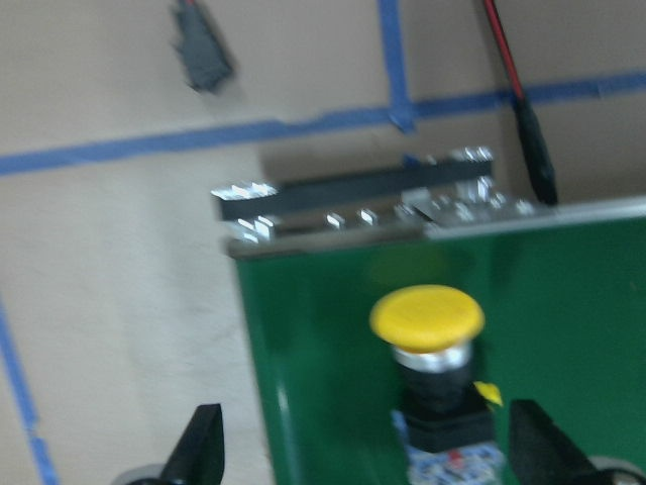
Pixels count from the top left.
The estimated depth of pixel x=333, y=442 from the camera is 20.7 centimetres.
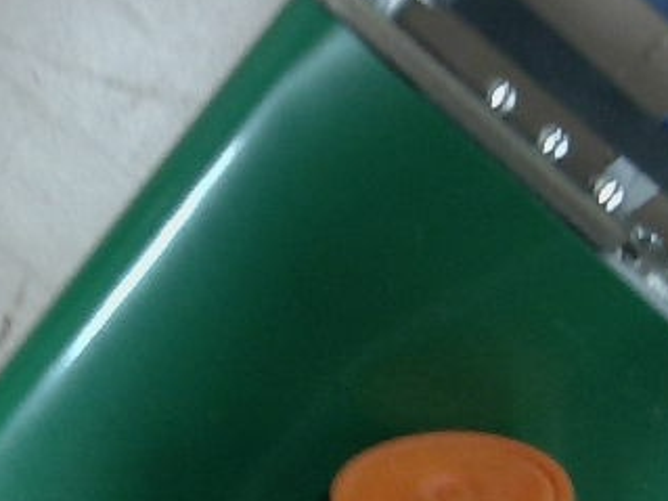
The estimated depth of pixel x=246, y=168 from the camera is 19.7 centimetres.
